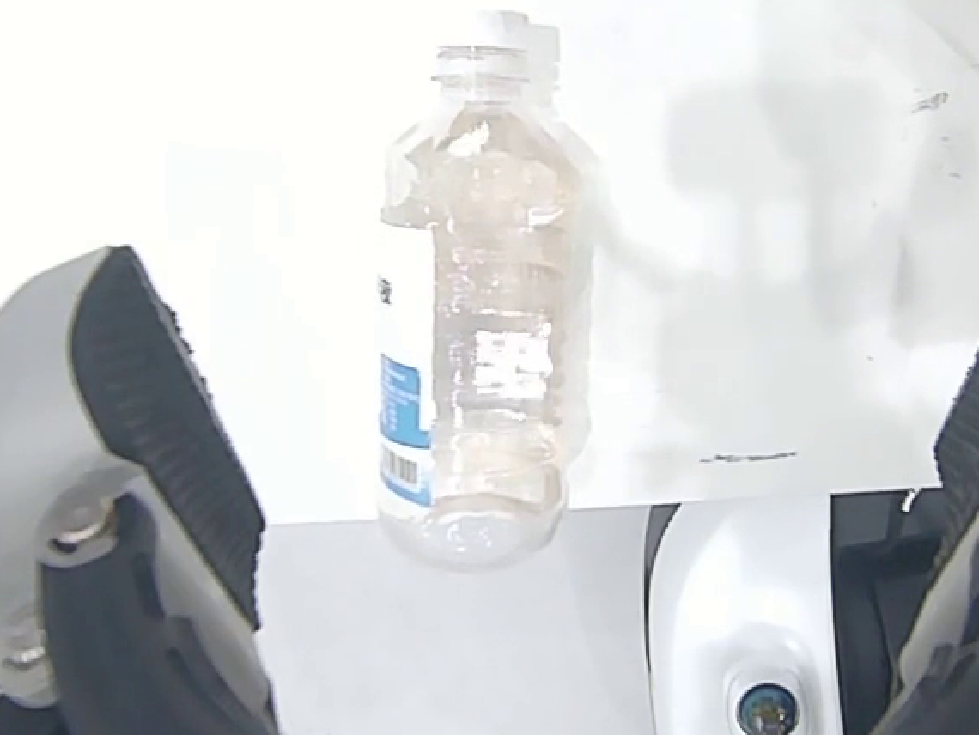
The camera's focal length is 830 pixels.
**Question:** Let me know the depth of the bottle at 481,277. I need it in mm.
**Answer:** roughly 267 mm

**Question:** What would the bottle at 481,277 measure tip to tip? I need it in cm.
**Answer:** roughly 18.8 cm

